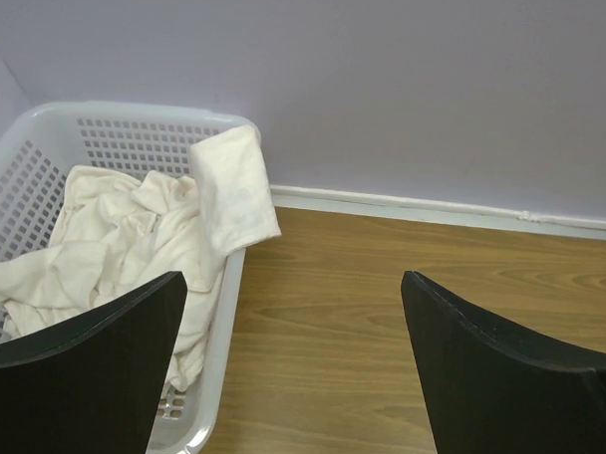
Operator: The surface at <240, 11> further away than the surface at <580, 239>? Reply YES or NO.
Robot: NO.
Operator: How far does the surface at <488, 34> lie from the point of view of this shot?
Robot: About 34.0 cm.
Operator: What's the camera depth reading for the surface at <444, 28>?
Robot: About 34.0 cm.
Operator: Between the surface at <338, 91> and the surface at <348, 14>, which is nearer the lens?
Robot: The surface at <348, 14>.
Operator: Estimate how far from the lens the surface at <75, 47> is.
Robot: About 38.6 cm.
Operator: Say how far the surface at <444, 28> is from the surface at <348, 14>.
Robot: About 8.5 cm.
Operator: What's the distance between the surface at <580, 239> and the surface at <338, 91>?
Robot: About 37.7 cm.
